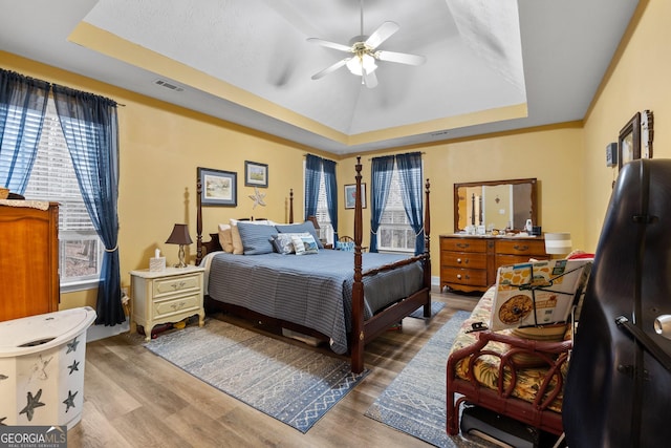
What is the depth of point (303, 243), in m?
3.97
